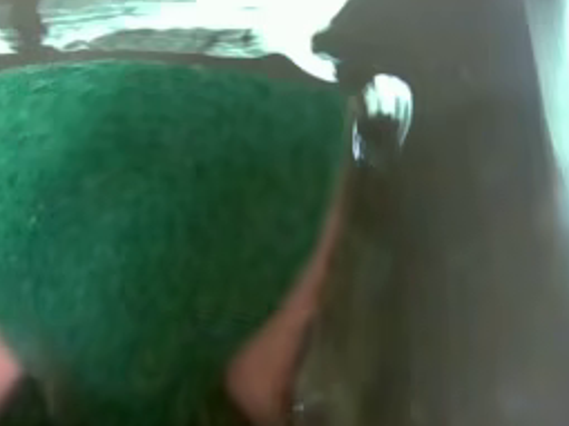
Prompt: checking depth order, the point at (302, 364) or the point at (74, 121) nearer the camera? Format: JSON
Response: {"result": "point at (74, 121)"}

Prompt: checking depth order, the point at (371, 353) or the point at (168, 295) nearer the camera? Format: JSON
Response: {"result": "point at (168, 295)"}

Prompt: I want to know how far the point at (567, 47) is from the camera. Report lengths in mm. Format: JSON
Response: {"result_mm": 116}

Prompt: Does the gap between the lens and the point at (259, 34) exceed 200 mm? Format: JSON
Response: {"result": false}

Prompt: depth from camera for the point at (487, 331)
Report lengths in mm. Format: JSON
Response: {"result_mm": 117}

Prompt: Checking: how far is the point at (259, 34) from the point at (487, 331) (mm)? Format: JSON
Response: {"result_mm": 55}

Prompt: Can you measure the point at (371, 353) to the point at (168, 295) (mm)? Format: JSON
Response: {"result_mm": 39}

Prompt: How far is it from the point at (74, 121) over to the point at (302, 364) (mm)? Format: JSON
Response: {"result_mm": 51}

